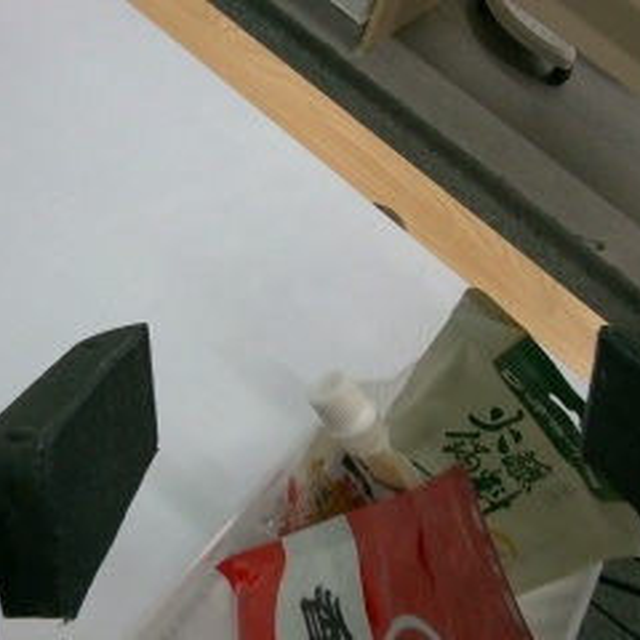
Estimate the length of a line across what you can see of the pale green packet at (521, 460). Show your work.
Actual span: about 12.1 cm
Opposite edges: (428, 349), (602, 558)
Apparent span = sqrt((602 - 428)^2 + (558 - 349)^2) = 272 px
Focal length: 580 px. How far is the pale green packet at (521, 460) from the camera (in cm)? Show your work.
Distance = focal length * actual span / apparent span = 580 * 12.1 / 272 = 25.8 cm
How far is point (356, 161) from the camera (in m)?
0.51
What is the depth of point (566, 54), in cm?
165.2
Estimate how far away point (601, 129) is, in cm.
168.1
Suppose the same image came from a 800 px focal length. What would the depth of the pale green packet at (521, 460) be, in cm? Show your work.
Distance = focal length * actual span / apparent span = 800 * 12.1 / 272 = 35.6 cm
